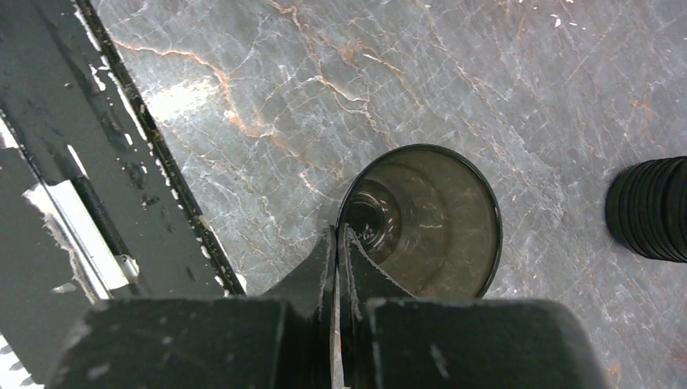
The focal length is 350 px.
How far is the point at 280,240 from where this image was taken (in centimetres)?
23.8

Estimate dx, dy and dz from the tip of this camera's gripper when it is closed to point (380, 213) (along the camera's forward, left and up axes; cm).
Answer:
(7.1, -2.6, 0.5)

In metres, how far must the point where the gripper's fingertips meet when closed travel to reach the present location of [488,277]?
0.08

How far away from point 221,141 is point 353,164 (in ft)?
0.30

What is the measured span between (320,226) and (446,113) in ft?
0.43

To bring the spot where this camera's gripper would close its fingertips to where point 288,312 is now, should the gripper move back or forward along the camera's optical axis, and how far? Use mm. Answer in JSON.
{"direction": "back", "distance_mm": 112}

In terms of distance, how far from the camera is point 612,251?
1.088 feet

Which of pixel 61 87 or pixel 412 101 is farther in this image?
pixel 412 101

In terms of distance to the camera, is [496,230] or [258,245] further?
[258,245]

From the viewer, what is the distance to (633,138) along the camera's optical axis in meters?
0.33

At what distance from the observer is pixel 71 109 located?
200mm

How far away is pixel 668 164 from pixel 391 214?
0.830 ft

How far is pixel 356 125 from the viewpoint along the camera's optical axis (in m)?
0.25

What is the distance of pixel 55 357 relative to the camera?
199 millimetres

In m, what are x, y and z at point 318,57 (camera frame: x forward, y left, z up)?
(0.242, 0.016, 0.095)

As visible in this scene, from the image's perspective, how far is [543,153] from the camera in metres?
0.30

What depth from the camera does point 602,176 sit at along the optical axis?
0.32 m

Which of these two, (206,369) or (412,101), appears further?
(412,101)

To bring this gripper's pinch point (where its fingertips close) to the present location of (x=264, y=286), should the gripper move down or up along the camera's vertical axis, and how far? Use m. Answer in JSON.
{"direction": "down", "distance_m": 0.045}

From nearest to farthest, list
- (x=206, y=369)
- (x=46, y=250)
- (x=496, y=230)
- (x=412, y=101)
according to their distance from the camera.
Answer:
(x=206, y=369) < (x=496, y=230) < (x=46, y=250) < (x=412, y=101)

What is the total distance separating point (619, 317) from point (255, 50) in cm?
40.5

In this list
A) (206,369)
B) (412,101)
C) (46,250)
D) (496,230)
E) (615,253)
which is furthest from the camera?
(615,253)

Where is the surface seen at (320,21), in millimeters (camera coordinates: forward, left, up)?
(241, 15, 120)

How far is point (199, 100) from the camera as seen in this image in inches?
8.68

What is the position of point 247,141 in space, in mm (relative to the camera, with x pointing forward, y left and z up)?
(230, 62, 36)

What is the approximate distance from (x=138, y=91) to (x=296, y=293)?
0.19 m

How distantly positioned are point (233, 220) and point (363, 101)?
0.403 feet
